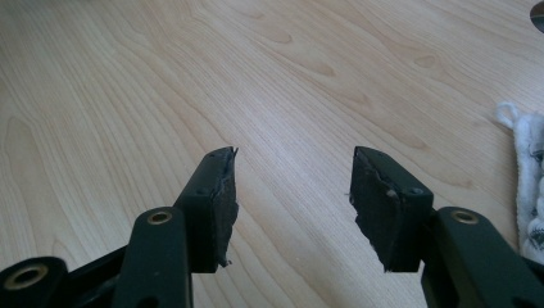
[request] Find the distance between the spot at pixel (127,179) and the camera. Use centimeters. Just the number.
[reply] 19.2
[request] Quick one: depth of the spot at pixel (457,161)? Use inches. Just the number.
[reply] 6.7
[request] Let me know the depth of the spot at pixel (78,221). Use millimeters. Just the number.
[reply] 183
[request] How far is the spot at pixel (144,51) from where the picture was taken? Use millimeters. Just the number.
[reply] 247
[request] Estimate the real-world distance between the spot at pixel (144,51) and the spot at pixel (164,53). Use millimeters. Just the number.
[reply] 21
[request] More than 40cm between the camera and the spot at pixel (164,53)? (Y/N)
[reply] N
